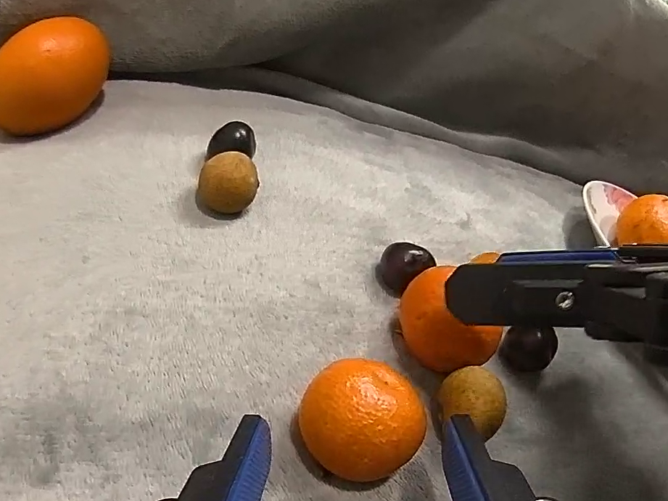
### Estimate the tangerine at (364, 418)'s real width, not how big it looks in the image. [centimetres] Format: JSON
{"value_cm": 3.6}

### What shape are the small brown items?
Round, like little balls

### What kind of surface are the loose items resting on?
Soft grey fabric

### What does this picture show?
A robot's gripper is reaching toward an orange citrus fruit, with other orange, brown and dark round fruits scattered around on soft grey fabric.

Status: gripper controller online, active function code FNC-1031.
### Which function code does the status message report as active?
The active function code is FNC-1031.

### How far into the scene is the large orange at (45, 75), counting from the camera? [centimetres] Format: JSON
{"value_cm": 15.6}

